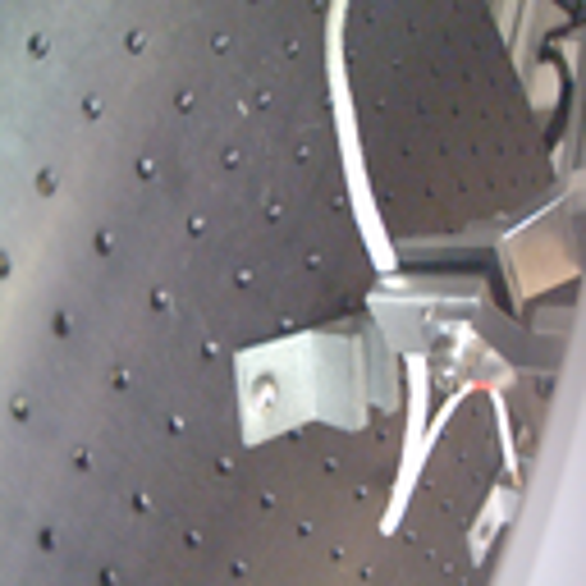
Say which is more distant from the camera: point [57, 350] or the fixture at [309, 382].
fixture at [309, 382]
Is it point [57, 258] or point [505, 478] that's farther from the camera?
point [505, 478]
Depth reading at point [185, 240]? (Unit: millimeters) No need to be exact. Just the number.
172
Check which of point [409, 157] and point [336, 345] is farther from the camera.
point [409, 157]
What's the camera depth reading for point [258, 176]? (Unit: millimeters) No need to be exact. Just the number.
190
